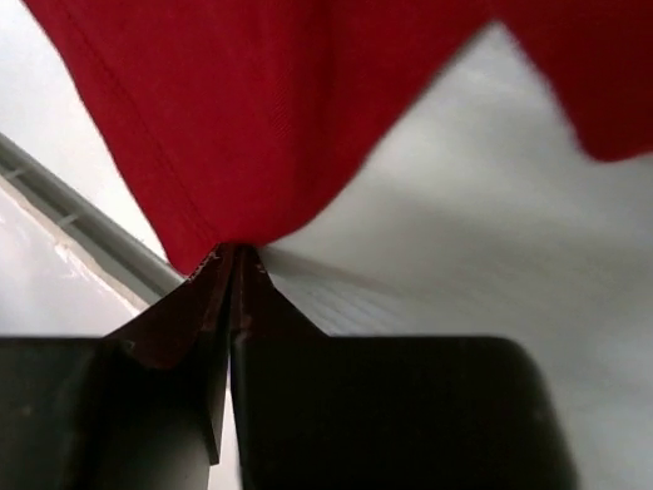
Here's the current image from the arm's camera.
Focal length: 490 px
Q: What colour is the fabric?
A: The fabric is deep red.
Q: Tell me the along-axis distance from the gripper's tips to the cloth near column 256, row 73. [millimetres] Just the number.
A: 13
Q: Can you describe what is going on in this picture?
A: A dark two-fingered gripper reaches in from the bottom, with its tips at the lower corner of a piece of fabric. The fabric hangs into view from the top, over a pale, slightly blurry surface. A grey strip runs diagonally along the left side.
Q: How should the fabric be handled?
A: Pinch an edge and lift gently.
Q: Sideways, where's the cloth near column 256, row 73 compared to the fingertips (millimetres)? Just the number. Use signs: + is right.
A: +6
